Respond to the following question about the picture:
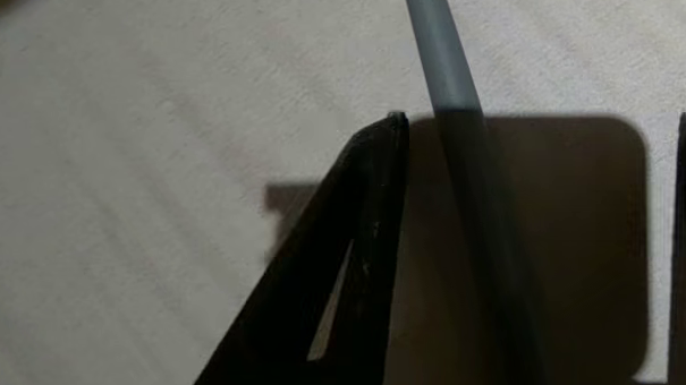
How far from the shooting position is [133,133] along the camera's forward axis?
0.143 meters

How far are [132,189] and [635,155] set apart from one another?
9.0 centimetres

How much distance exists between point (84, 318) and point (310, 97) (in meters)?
0.057

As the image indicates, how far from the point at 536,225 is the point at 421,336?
28 millimetres

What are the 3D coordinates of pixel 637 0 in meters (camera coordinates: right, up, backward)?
(0.051, 0.033, -0.121)

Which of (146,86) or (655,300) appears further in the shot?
(146,86)

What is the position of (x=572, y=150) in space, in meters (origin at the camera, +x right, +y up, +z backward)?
(0.040, 0.007, -0.124)

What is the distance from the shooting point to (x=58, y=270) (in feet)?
0.481

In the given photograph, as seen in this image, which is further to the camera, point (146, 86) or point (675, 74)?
point (146, 86)

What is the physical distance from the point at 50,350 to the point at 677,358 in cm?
11.2

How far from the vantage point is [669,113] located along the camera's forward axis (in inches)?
4.72

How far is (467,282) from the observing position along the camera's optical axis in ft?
0.421

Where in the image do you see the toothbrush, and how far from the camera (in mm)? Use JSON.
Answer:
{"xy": [424, 0], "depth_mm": 130}

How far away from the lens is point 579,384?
124mm

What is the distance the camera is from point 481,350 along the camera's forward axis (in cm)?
12.8

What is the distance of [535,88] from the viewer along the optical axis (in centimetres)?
12.5

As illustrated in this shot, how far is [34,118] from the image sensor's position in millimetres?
148
